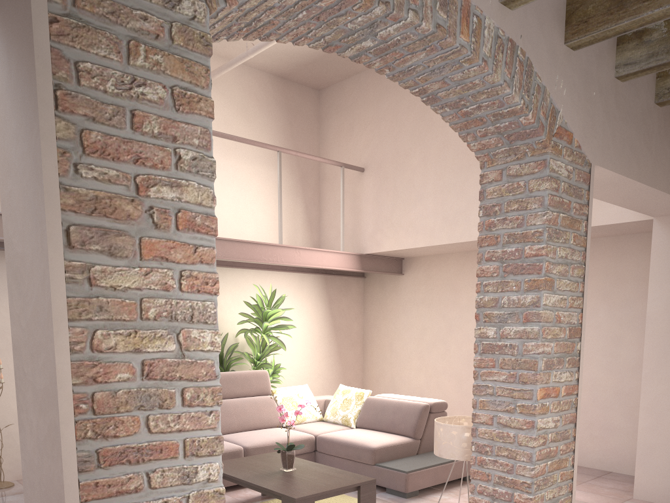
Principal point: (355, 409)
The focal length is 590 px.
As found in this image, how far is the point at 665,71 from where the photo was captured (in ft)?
11.2

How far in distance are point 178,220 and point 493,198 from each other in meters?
1.95

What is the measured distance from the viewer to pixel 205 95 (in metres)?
1.61

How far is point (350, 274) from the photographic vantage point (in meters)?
7.84

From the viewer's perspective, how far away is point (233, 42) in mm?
6077

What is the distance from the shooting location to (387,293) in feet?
25.4

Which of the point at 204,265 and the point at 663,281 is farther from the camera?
the point at 663,281

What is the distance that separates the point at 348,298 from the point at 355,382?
114 centimetres

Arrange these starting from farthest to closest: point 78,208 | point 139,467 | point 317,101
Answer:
1. point 317,101
2. point 139,467
3. point 78,208

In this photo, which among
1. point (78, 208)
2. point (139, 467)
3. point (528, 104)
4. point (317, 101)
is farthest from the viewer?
point (317, 101)

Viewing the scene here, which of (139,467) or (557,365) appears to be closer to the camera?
(139,467)

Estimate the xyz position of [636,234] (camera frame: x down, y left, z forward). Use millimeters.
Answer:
(-1601, -2561, 5401)

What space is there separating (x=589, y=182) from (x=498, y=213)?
20.4 inches

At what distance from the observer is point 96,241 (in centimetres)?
145

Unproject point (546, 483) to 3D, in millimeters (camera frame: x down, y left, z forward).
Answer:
(384, -1001, 3099)

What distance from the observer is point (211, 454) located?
1.73 m

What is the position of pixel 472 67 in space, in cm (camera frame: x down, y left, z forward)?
(-140, -48, 242)

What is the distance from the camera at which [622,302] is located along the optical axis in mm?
5547

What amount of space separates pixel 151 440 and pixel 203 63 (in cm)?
102

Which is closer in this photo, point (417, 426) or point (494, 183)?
point (494, 183)

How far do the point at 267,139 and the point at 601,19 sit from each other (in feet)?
16.3

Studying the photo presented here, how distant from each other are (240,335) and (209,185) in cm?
526

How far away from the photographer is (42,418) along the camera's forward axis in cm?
154
